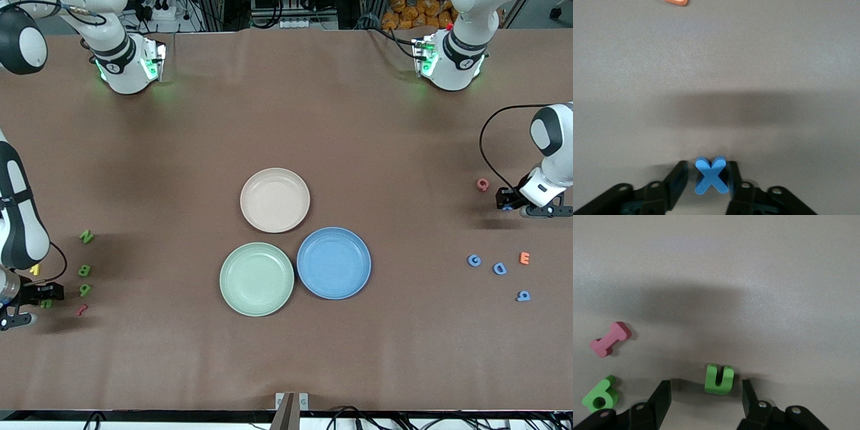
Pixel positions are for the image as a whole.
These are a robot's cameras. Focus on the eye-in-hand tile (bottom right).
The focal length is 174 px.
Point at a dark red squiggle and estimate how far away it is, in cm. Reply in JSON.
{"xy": [611, 339], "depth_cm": 14.3}
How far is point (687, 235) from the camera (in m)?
0.141
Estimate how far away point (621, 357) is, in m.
0.152
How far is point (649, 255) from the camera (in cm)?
14.3
